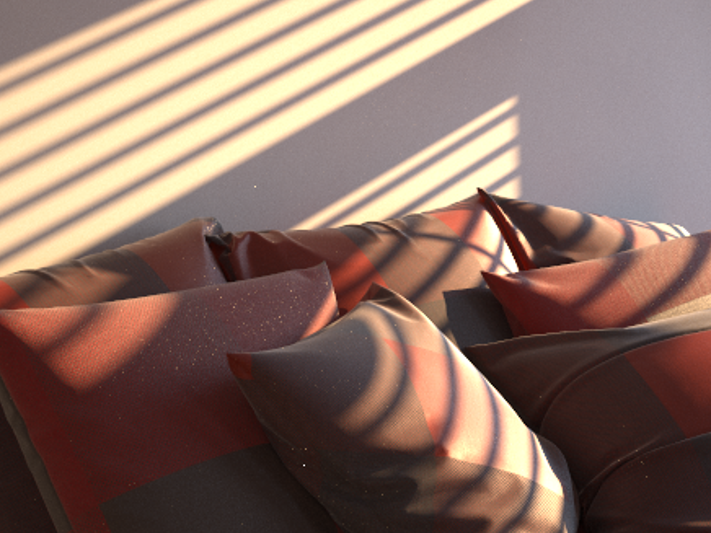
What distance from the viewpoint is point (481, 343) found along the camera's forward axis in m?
2.66

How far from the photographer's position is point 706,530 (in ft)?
7.15

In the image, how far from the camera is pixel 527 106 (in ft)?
10.9

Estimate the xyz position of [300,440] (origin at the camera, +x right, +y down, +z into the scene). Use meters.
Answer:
(-0.08, 0.25, 2.04)

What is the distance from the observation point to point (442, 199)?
3.19 meters

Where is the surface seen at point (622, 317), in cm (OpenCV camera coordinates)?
(50, 10, 270)

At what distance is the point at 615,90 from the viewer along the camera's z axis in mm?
3504

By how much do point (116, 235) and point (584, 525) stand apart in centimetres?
101

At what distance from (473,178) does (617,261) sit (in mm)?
531

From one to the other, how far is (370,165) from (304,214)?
200mm

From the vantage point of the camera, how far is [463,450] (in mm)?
2106

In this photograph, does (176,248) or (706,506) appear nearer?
(706,506)

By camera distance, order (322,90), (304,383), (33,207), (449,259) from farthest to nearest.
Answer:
1. (322,90)
2. (449,259)
3. (33,207)
4. (304,383)

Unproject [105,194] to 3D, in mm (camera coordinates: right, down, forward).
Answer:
(-461, -132, 2681)

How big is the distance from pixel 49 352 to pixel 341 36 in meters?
1.21

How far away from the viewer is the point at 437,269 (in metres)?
2.72

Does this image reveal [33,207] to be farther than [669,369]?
Yes

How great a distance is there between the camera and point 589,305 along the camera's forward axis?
270 cm

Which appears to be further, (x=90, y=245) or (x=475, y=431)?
(x=90, y=245)

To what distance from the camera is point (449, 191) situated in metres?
3.20

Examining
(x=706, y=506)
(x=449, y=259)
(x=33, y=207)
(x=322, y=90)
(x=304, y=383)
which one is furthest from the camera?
(x=322, y=90)

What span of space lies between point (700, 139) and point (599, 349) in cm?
140

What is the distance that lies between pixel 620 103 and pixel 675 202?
1.07 feet
